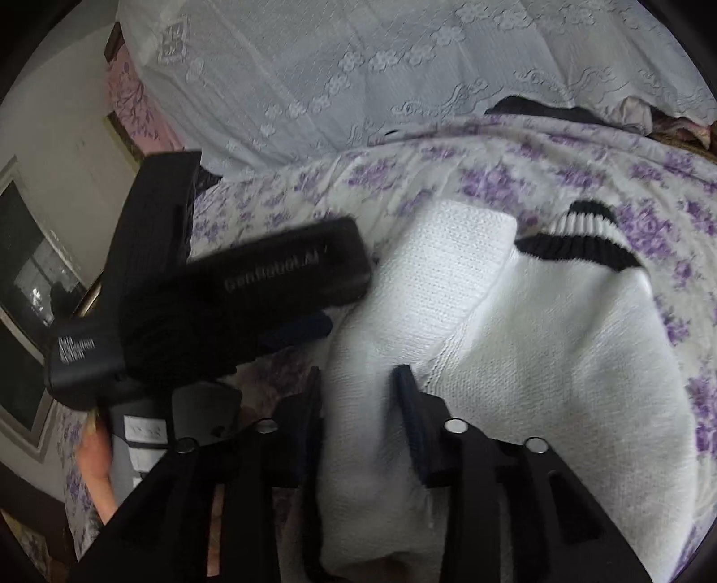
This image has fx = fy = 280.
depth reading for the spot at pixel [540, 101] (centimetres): 26.8
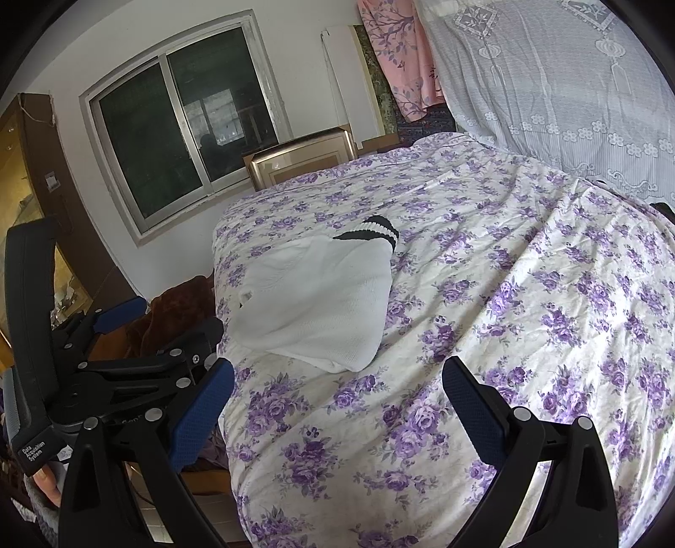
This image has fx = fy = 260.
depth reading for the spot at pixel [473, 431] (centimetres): 7.5
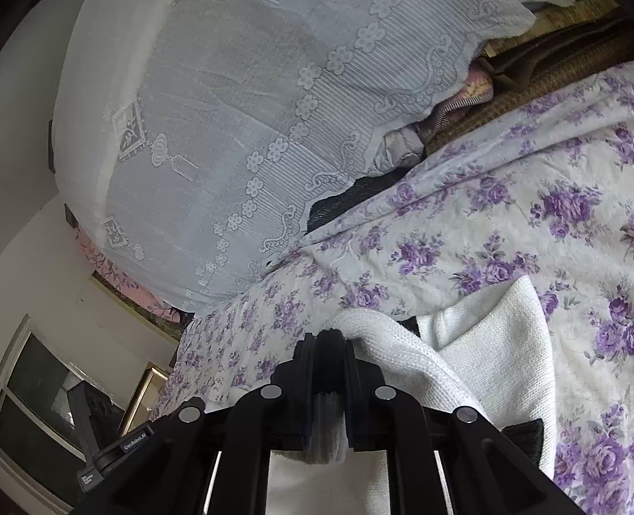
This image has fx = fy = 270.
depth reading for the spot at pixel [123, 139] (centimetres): 53.5
